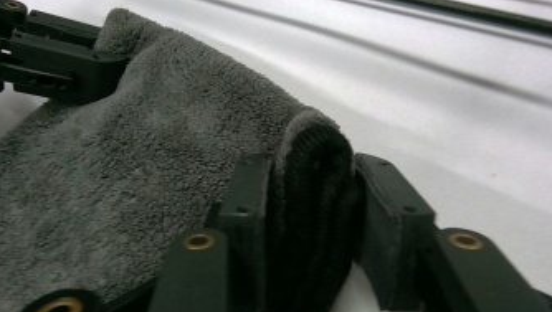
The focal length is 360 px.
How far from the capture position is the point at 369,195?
0.083 metres

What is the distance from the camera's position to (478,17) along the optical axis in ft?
0.433

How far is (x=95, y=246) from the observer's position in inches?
3.90

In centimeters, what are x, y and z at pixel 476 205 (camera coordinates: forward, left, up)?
(10.3, -5.8, -1.4)

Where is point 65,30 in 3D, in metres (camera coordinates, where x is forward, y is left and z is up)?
(0.155, 0.091, 0.054)

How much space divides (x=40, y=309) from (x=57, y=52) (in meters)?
0.116

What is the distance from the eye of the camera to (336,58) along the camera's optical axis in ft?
0.473

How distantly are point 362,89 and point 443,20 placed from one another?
0.138 feet

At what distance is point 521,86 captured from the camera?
0.376ft

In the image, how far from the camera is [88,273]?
0.313ft

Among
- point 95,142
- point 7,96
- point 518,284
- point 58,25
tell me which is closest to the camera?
point 518,284

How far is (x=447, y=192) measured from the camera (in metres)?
0.107

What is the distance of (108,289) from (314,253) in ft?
0.175

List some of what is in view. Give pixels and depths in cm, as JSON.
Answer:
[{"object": "towel", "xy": [136, 185], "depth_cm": 10.6}]

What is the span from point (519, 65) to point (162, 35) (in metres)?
0.132

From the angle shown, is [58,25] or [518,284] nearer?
[518,284]

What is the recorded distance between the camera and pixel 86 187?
115 millimetres
